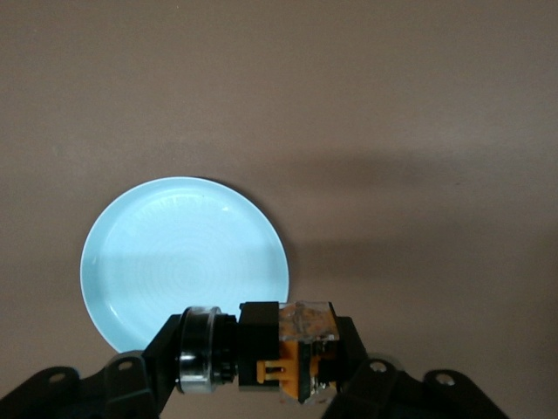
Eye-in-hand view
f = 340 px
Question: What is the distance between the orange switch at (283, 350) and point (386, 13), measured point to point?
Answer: Approx. 0.291 m.

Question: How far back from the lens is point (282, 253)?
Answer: Approx. 0.301 m.

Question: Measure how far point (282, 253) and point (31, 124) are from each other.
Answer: Approx. 0.248 m.

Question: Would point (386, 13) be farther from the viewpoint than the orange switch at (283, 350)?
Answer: Yes.

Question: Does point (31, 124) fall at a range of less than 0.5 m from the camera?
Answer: Yes.

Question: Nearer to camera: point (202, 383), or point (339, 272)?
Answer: Point (202, 383).

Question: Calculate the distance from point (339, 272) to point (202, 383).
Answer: Approx. 0.212 m.

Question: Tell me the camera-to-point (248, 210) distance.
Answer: Approx. 0.295 m.

